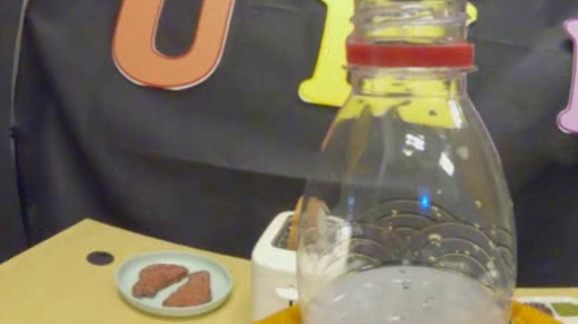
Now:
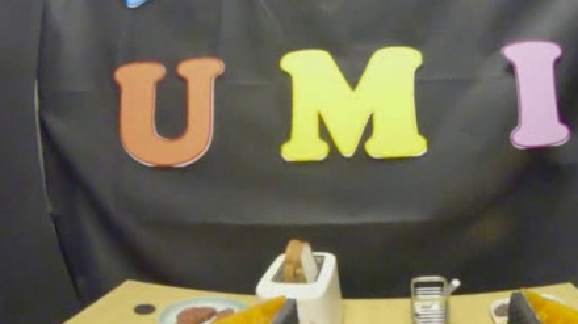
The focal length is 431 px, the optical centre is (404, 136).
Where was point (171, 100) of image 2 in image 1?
[181, 12]
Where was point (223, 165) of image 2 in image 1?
[226, 95]
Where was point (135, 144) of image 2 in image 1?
[127, 58]
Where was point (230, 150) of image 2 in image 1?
[238, 78]
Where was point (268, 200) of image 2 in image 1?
[270, 143]
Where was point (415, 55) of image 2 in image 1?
[470, 10]
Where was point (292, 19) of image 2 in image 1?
out of view
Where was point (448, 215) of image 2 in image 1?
hidden
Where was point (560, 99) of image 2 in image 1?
out of view
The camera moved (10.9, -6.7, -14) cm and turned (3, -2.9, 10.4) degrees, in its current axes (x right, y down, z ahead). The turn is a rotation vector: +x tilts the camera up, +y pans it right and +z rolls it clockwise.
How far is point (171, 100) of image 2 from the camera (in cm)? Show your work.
Same point in image 1: (181, 12)
Lens distortion: too large to triangulate
Depth ≈ 100.4 cm
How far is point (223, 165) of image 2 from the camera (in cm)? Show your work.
Same point in image 1: (226, 95)
Lens distortion: too large to triangulate
Depth ≈ 100.1 cm
